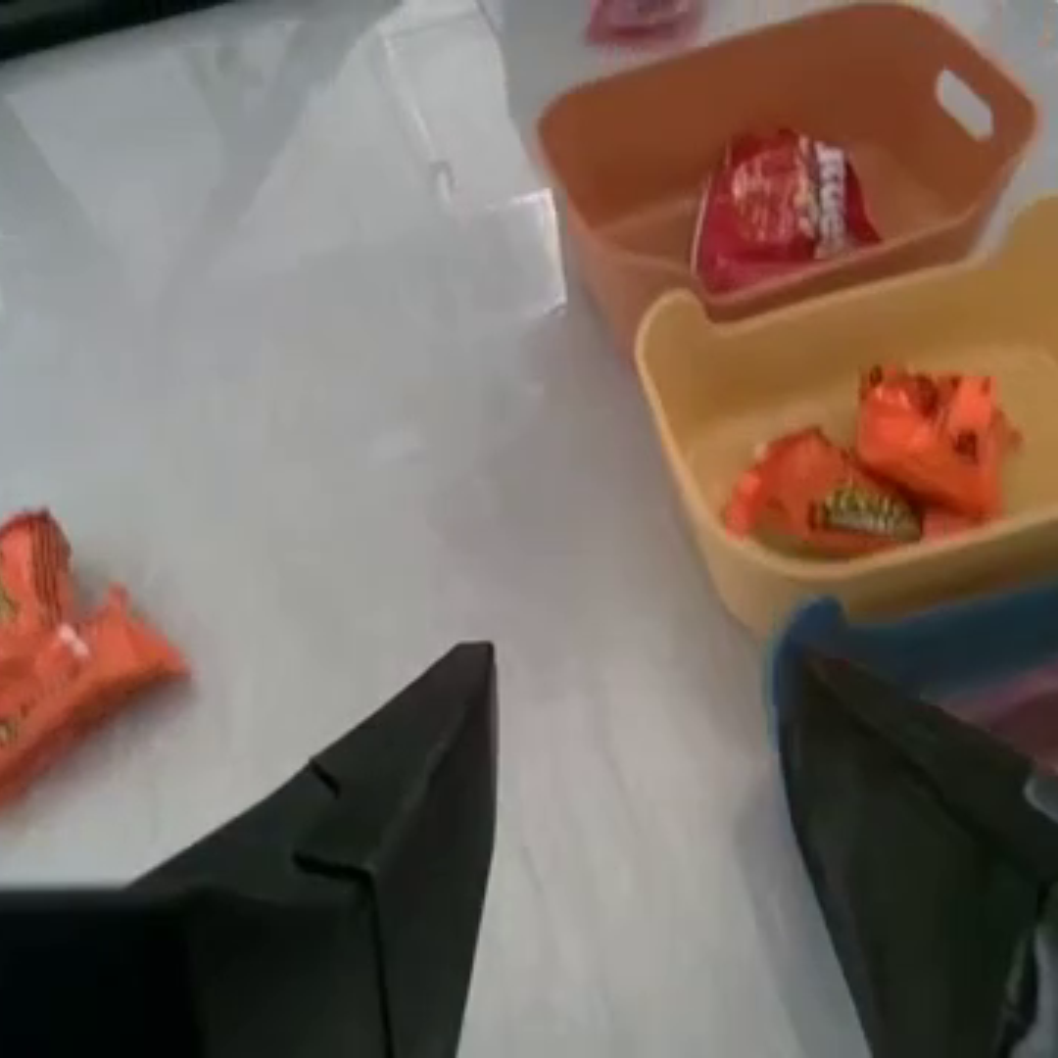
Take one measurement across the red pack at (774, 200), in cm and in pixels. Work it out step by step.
Real size: about 5.8 cm
Opposite edges: (697, 227), (853, 174)
Size in pixels = sqrt((853 - 697)^2 + (227 - 174)^2) = 165 px
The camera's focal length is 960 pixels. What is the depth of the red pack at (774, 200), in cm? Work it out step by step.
Depth = focal length * real size / size in pixels = 960 * 5.8 / 165 = 33.7 cm
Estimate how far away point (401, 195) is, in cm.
41.3
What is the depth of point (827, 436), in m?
0.31
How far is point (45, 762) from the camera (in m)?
0.28
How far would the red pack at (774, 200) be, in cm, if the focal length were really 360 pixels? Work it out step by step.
Depth = focal length * real size / size in pixels = 360 * 5.8 / 165 = 12.7 cm
